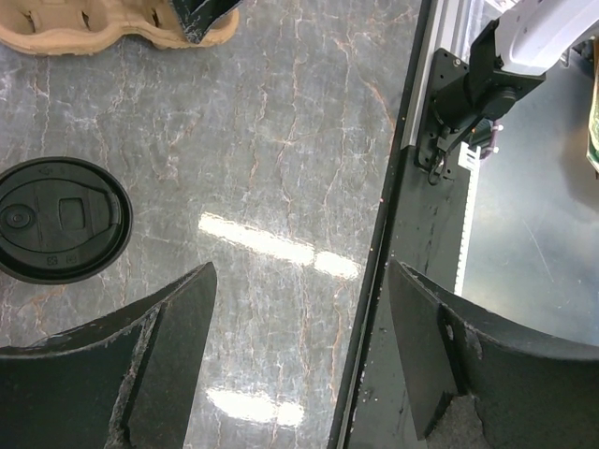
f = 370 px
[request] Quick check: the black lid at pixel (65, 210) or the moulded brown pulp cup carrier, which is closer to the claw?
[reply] The black lid
